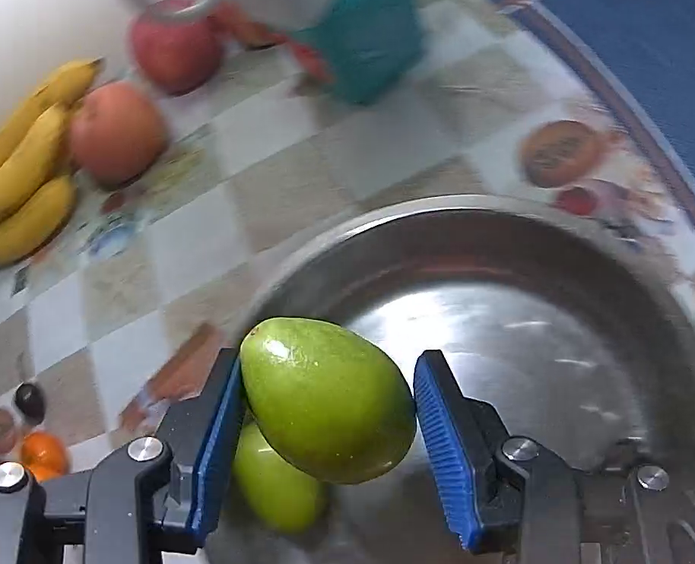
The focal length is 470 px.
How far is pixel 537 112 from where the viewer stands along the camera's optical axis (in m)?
0.240

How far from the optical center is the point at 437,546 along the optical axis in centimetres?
18.9

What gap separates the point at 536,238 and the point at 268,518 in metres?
0.173

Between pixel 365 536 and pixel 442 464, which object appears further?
pixel 365 536

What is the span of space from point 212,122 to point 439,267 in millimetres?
199

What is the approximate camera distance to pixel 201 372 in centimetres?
25.2

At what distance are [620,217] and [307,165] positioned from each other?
0.182 m

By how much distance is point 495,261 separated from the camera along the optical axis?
0.212 meters

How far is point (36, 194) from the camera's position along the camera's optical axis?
0.308 metres

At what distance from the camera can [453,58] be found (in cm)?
26.9

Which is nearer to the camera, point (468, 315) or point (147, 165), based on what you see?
point (468, 315)

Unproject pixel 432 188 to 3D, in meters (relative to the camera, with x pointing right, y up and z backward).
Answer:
(0.046, 0.050, -0.245)

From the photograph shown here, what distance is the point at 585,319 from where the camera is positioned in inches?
7.72

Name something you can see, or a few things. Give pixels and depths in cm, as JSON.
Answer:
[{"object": "steel bowl", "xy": [595, 340], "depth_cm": 19.3}]

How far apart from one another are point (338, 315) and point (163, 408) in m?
0.120

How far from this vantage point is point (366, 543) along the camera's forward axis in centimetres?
19.8

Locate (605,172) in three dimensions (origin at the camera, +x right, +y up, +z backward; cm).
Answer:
(13.9, 5.6, -21.7)

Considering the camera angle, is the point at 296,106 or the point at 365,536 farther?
the point at 296,106
